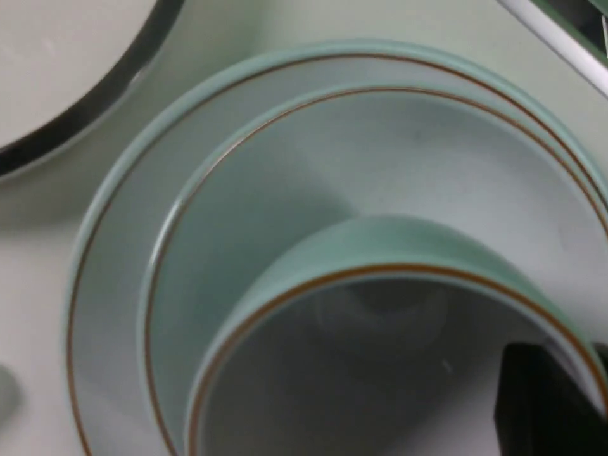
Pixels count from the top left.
Measured in 3D, the distance from the spot at pixel <232, 31> to the spot at pixel <63, 181> is 3.2 inches.
The spot at pixel <583, 104> and the spot at pixel <306, 95> sit about 4.7 inches from each other.
Looking through the camera, the spot at pixel <232, 31> is about 8.4 inches away.
Between the spot at pixel <72, 178> and the spot at pixel <45, 231>, the distance is 0.8 inches.
The estimated depth of the spot at pixel <45, 231> from the camera is 8.1 inches.
Of the spot at pixel <306, 95> and the spot at pixel <583, 104>, the more remote from the camera is the spot at pixel <583, 104>.
